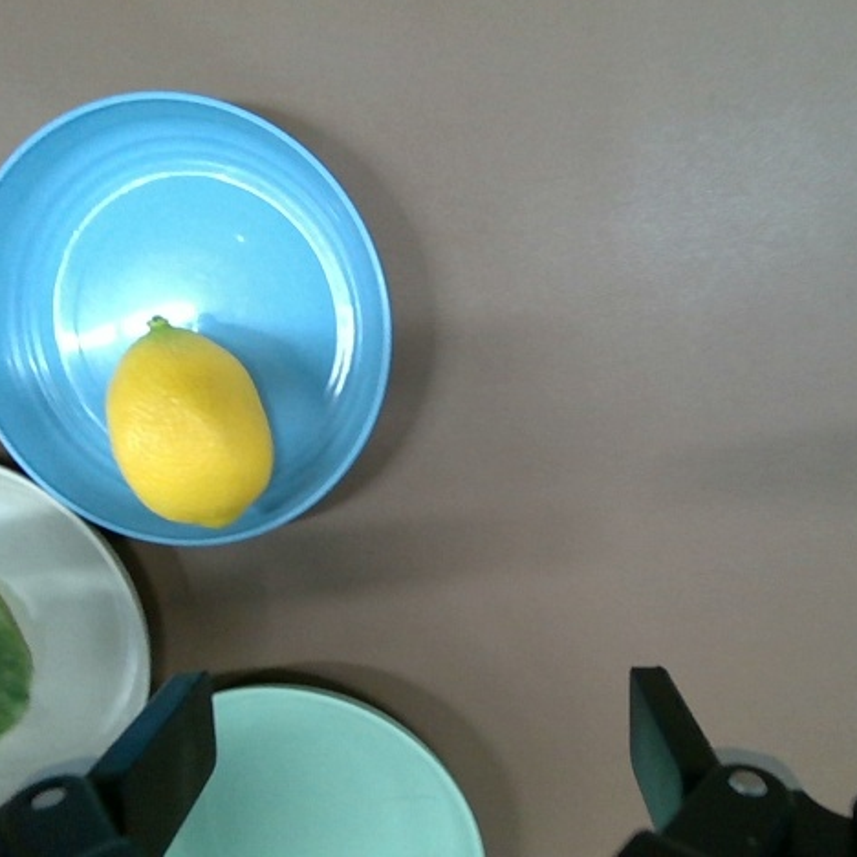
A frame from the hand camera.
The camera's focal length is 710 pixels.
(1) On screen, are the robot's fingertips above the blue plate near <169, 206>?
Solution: no
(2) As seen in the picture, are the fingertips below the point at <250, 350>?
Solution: yes
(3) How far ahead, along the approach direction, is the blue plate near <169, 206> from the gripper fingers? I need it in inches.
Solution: 6.8 inches
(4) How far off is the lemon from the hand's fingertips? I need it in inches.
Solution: 6.5 inches
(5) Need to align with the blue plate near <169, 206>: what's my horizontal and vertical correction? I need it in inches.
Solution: 4.8 inches to the left; 5.4 inches up
